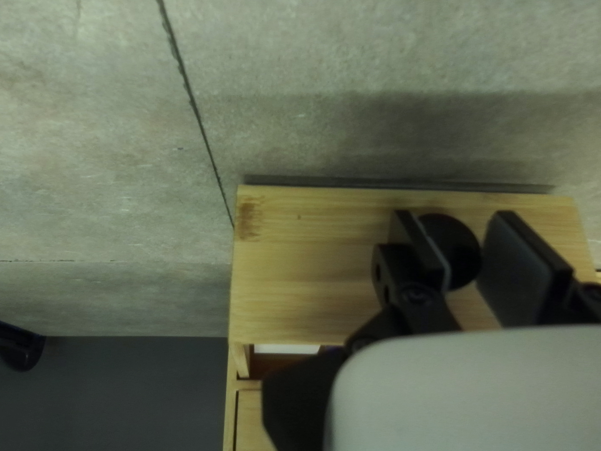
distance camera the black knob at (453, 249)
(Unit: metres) 0.165 metres
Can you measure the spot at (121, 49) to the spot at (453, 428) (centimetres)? 13.4 centimetres
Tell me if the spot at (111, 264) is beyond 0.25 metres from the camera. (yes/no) Yes
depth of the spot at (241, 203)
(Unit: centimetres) 19.5 centimetres
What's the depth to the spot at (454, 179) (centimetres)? 21.3 centimetres
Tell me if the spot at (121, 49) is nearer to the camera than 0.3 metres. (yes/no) Yes
